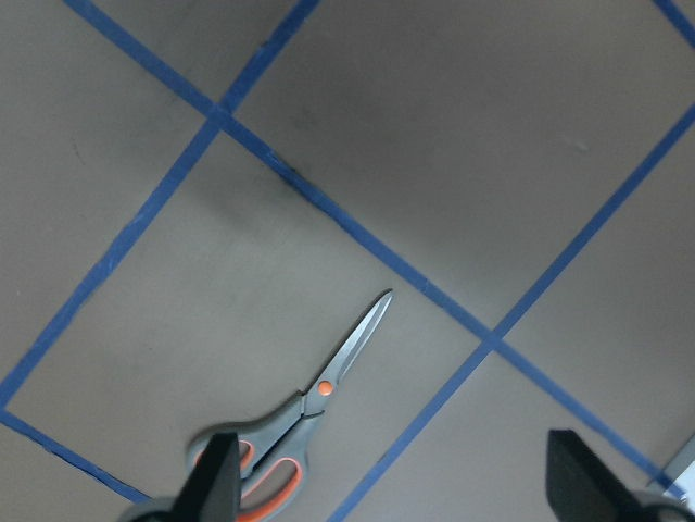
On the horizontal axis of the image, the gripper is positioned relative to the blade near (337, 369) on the right.
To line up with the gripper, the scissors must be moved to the right in this image.
